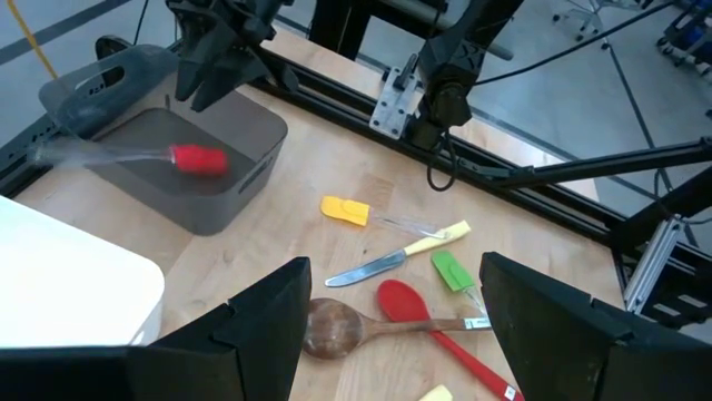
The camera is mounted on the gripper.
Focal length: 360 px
How far are the tips of the gripper jaws from the cream-handled knife at 453,233? Roughly is fine. Use a full sentence.
The Euclidean distance from the gripper fingertips to the cream-handled knife at 453,233 is 38 centimeters.
Tell me which way, left or right, the TCP should go for the smooth grey bin at 129,116. Use a full sentence.
Aligning the TCP with the smooth grey bin at 129,116 requires a shift to the left.
Looking at the wrist camera feed, what's the up/down separation between the smooth grey bin at 129,116 and the gripper's pointing line? Roughly is fine. Use a full sentence.
For the arm to point straight at the smooth grey bin at 129,116, its up/down shift in the gripper's own frame is 1 centimeter up.
